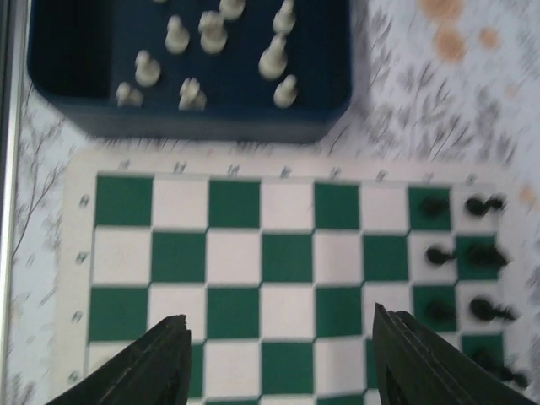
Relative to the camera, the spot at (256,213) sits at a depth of 25.7 cm.
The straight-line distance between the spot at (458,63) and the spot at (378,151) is 10.7 cm.
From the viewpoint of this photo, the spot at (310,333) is 24.9 cm away.
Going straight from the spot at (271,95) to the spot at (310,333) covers 17.3 cm.
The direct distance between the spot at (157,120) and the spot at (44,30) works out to 8.1 cm.
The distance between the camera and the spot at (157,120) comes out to 21.3 cm.
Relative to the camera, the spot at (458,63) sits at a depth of 29.3 cm.
